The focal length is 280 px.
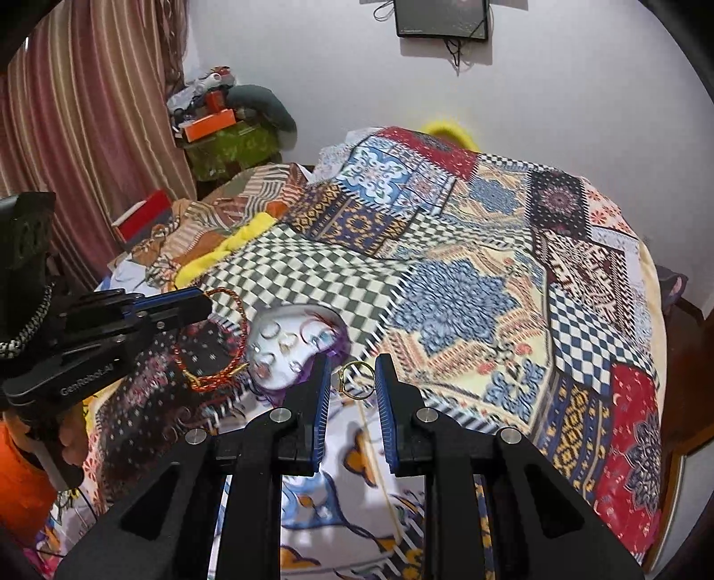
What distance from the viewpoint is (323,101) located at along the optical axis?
1.228 meters

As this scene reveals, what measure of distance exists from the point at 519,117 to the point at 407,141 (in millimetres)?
794

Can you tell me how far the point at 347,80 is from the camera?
42.67 inches

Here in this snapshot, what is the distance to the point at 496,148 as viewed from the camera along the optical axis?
3.310 feet

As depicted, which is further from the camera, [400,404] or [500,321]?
[500,321]

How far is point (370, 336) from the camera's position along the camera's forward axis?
0.269 meters

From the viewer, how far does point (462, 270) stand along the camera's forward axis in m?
0.302

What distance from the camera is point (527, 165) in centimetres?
53.9

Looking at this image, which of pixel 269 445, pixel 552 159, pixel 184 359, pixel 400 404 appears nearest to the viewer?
pixel 269 445

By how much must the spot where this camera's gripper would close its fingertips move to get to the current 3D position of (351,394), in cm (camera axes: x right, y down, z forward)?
(0.2, 4.8, 9.7)

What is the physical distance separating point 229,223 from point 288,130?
3.149 feet

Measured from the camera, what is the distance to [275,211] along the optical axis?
0.854 metres

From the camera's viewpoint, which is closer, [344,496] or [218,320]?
[344,496]

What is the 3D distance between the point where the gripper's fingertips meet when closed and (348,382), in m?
0.117

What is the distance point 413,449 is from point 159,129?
6.357ft

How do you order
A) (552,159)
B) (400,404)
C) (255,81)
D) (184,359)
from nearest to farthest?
1. (400,404)
2. (184,359)
3. (552,159)
4. (255,81)

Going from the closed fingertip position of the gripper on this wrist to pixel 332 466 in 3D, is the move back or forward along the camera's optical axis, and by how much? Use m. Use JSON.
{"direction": "forward", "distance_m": 0.028}

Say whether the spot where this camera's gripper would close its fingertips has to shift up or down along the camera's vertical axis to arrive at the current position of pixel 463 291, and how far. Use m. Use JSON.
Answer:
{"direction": "up", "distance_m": 0.041}

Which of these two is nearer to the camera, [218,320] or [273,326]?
[273,326]

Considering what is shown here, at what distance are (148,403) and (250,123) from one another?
5.085 ft

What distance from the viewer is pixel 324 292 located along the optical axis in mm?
312

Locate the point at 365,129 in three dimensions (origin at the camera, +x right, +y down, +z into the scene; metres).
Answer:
(0.044, -0.416, 0.604)

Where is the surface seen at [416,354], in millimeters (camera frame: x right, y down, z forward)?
(62, 54, 242)

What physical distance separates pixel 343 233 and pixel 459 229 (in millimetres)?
196

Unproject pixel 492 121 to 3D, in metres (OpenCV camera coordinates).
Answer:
(0.644, -0.775, 0.923)

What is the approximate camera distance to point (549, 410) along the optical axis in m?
0.165

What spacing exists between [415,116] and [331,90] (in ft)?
1.550
